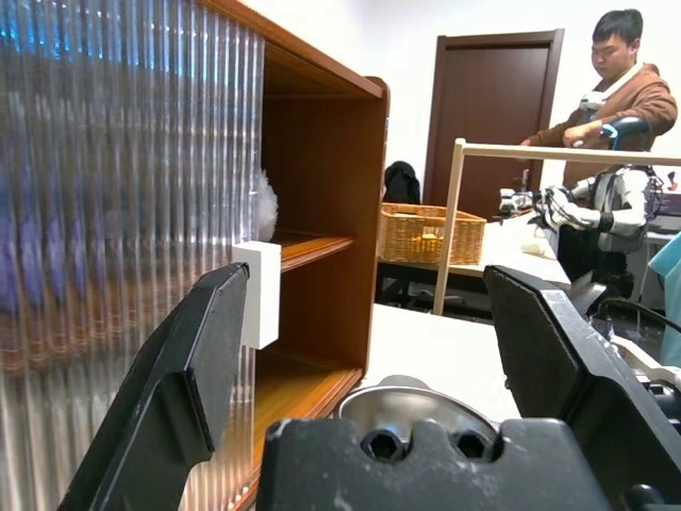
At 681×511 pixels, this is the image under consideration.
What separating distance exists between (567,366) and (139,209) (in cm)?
19.2

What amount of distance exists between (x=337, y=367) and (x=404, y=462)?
0.467m

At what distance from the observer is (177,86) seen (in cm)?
21.1

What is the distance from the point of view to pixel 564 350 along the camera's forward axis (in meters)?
0.074

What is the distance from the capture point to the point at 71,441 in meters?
0.185

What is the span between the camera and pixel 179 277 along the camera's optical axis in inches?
8.90

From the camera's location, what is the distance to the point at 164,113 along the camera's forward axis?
0.209m

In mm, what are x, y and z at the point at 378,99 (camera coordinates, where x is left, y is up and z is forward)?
(-41, 168, 443)

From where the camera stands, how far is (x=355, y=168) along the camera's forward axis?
1.536 feet

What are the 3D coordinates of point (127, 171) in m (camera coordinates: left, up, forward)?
(0.099, 0.039, 0.191)

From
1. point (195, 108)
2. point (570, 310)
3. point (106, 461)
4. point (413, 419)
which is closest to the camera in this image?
point (106, 461)

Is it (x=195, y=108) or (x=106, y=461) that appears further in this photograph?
(x=195, y=108)

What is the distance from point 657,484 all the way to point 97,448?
85mm

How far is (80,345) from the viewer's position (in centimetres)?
17.9

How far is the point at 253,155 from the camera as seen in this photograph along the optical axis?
10.57 inches

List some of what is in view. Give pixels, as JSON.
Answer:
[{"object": "person", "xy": [623, 96]}]

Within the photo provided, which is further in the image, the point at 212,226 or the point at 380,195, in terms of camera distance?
the point at 380,195

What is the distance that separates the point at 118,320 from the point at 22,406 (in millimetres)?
49
